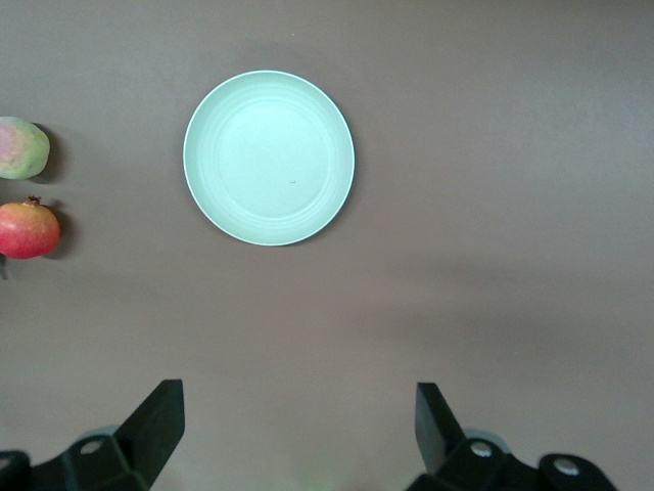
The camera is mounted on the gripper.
In inches, what is the displacement from the camera's optical center to the pomegranate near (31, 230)? Use the axes x right, y down, z forward.
Answer: (-15.3, -0.8, 20.1)
